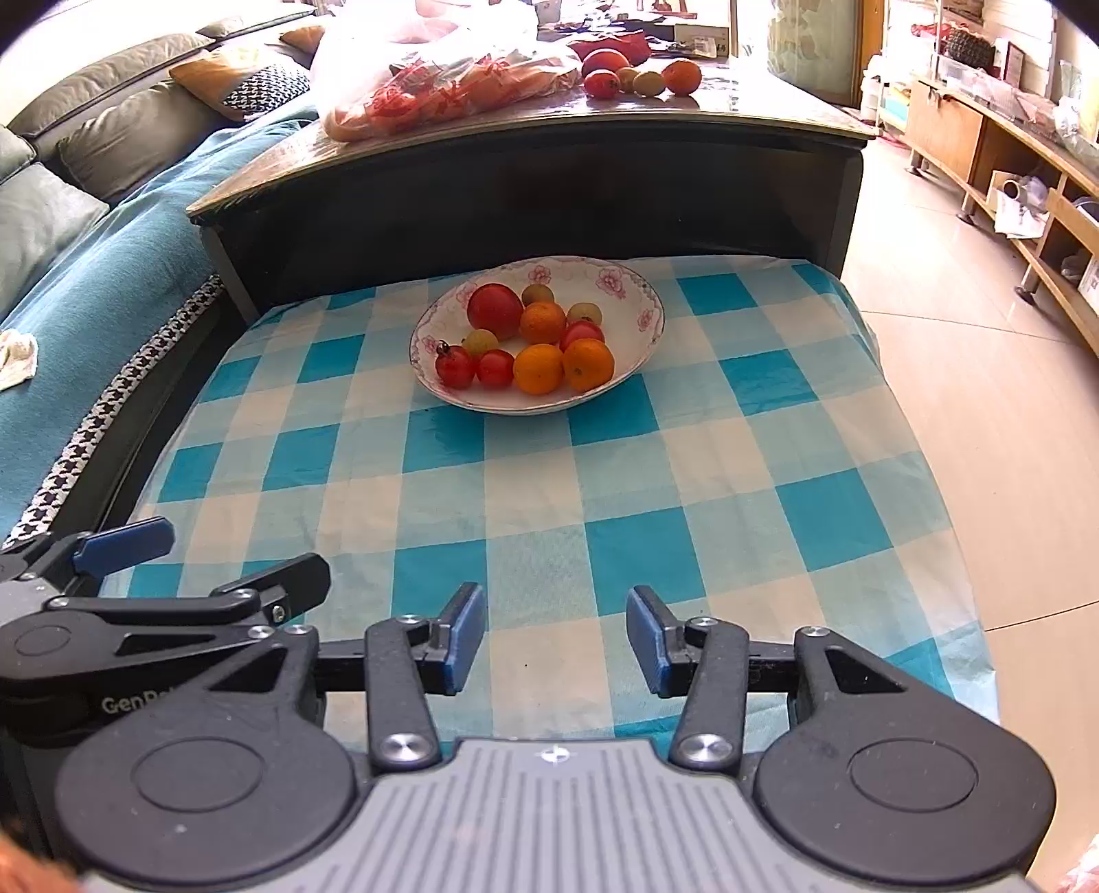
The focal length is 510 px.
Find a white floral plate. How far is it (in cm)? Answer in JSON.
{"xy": [631, 308], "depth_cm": 35.8}
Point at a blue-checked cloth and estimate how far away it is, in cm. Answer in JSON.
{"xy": [757, 479], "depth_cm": 27.5}
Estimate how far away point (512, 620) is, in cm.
25.0
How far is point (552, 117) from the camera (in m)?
0.310
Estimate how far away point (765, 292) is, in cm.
37.5
